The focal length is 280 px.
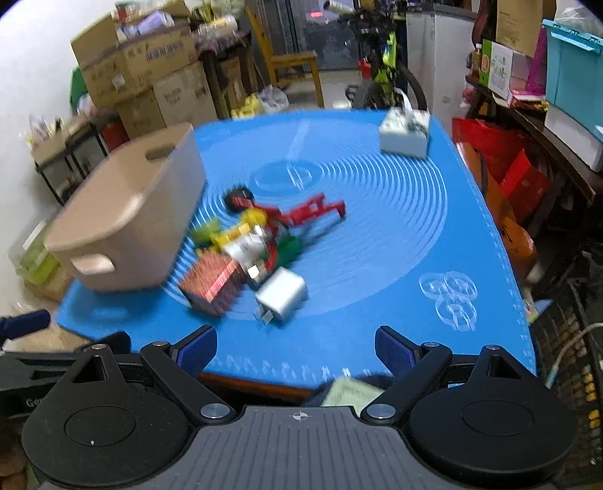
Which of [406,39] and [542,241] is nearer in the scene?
[542,241]

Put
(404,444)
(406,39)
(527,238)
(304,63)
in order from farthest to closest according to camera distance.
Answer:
1. (304,63)
2. (406,39)
3. (527,238)
4. (404,444)

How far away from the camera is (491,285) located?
10.93 inches

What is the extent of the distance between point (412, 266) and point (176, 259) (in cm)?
31.7

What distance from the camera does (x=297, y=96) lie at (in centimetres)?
210.7

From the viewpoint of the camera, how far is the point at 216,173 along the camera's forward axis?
0.52m

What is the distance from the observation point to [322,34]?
2282mm

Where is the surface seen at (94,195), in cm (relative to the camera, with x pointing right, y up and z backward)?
(-37.6, 12.1, -38.9)

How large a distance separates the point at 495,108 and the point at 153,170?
1.36 metres

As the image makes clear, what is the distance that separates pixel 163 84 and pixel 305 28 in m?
2.37

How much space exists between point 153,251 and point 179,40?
111.8 centimetres

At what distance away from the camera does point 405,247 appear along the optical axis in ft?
1.10

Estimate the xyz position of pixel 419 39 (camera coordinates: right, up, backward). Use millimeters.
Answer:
(668, 1301, -1136)

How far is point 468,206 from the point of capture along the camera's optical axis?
0.37 meters

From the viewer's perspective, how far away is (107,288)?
0.34 m

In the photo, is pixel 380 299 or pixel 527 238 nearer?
pixel 380 299

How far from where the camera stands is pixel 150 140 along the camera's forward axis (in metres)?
0.45

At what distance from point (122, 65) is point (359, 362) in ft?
3.60

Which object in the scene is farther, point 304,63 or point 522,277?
point 304,63

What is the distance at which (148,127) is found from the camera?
91.3 centimetres

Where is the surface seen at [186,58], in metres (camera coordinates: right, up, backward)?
(-0.517, 0.896, -0.903)

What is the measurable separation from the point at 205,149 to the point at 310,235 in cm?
42.0

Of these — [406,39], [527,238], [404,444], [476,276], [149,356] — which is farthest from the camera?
[406,39]
